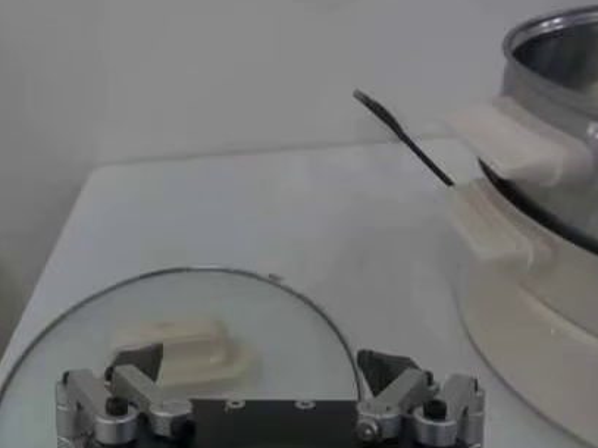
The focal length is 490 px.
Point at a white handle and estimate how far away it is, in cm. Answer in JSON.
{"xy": [532, 154], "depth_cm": 25.3}
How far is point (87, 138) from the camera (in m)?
0.666
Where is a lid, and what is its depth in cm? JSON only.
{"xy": [303, 370], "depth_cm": 38.3}
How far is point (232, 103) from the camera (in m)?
0.649
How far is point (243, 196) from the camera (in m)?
0.599
